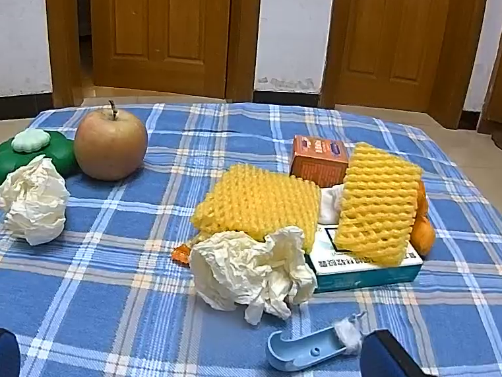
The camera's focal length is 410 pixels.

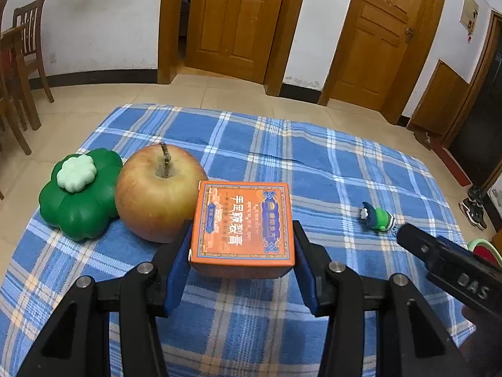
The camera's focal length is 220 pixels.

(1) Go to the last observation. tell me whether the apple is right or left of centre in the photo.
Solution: Left
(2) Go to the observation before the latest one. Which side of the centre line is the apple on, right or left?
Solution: Left
